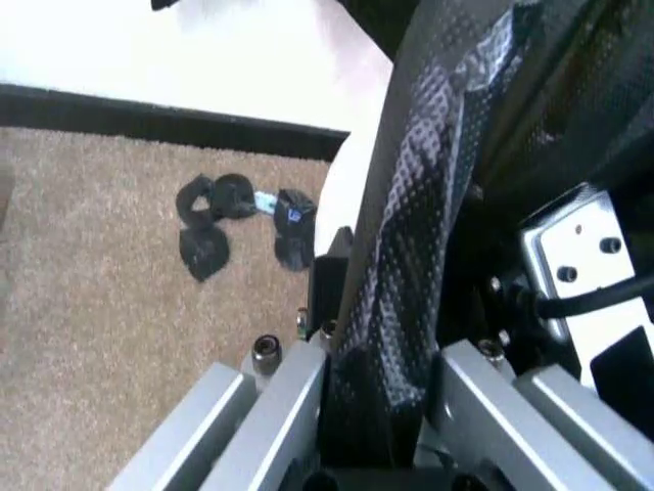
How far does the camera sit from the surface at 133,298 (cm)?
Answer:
41.1cm
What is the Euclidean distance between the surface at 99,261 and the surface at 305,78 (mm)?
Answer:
318mm
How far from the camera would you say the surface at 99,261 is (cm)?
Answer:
41.4cm
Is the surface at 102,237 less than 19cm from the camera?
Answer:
No
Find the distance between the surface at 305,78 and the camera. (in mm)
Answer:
445mm
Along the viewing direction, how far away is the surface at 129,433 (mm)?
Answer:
361mm
